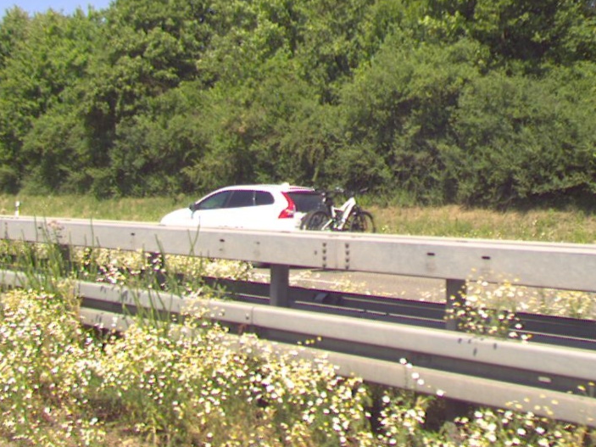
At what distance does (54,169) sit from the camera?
51.4 m

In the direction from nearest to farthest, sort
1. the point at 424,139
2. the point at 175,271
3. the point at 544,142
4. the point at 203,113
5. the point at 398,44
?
the point at 175,271 → the point at 544,142 → the point at 424,139 → the point at 398,44 → the point at 203,113

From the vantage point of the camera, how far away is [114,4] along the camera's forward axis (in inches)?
2042

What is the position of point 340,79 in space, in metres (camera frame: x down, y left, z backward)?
(-6.31, -1.90, -37.63)

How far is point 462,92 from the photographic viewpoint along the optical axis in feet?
97.9

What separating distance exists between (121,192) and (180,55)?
817 cm

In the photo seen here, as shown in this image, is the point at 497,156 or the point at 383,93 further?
the point at 383,93

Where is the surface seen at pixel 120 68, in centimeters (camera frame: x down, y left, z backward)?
(-799, 931, -4460)

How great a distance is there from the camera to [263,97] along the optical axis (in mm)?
37196

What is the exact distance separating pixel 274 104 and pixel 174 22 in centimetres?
1165

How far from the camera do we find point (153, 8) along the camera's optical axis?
150 feet

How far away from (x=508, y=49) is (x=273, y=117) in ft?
35.3

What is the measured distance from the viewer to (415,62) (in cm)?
3294

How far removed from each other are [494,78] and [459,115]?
210 centimetres

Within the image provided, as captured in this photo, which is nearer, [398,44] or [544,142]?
[544,142]

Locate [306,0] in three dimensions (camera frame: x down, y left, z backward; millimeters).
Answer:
(-11819, -478, -45428)

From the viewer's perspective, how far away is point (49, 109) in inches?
2149

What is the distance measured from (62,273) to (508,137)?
75.6ft

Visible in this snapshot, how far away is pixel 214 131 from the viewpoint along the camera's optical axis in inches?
1502

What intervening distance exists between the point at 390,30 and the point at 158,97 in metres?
14.9

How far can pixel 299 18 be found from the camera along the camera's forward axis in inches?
1695

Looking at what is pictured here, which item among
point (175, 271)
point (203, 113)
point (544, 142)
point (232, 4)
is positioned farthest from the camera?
point (232, 4)

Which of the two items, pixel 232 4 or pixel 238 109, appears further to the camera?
pixel 232 4
